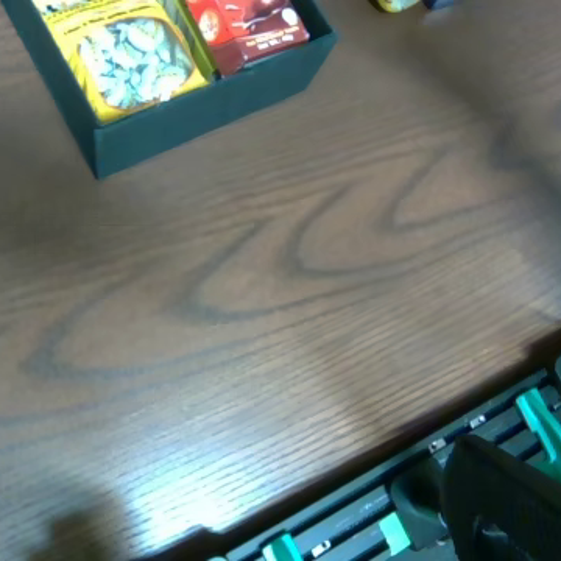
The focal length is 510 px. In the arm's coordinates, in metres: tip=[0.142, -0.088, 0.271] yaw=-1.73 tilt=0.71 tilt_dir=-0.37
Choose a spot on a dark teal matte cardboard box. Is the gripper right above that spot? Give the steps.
Dark teal matte cardboard box: at (119, 142)
Where the gripper would land: (132, 417)
Error right in the picture: about -0.020 m
Error up in the picture: about 0.192 m
Picture right, in the arm's axes = (cos(yaw), sin(yaw)) = (cos(-1.73), sin(-1.73)) = (-0.159, -0.987)
Picture up, in the arm's axes = (-sin(yaw), cos(yaw)) = (0.987, -0.159)
Move = error right * picture right + error up * picture up = -0.020 * (-0.159, -0.987) + 0.192 * (0.987, -0.159) = (0.193, -0.011) m
New position = tip + move = (0.142, -0.088) + (0.193, -0.011) = (0.335, -0.099) m
Length of the move = sqrt(0.193^2 + (-0.011)^2) = 0.193 m
Lined up (within 0.02 m)? 0.193 >= 0.02, so no
